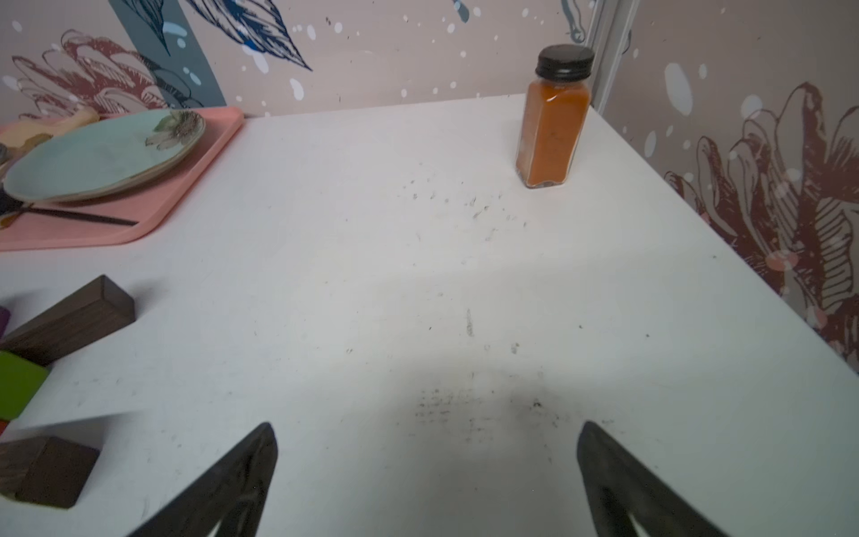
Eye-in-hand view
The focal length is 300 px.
**How far apart are the fingertips and the brown wedge at column 70, row 321?
(a) 15 centimeters
(b) 26 centimeters
(c) 9 centimeters**
b

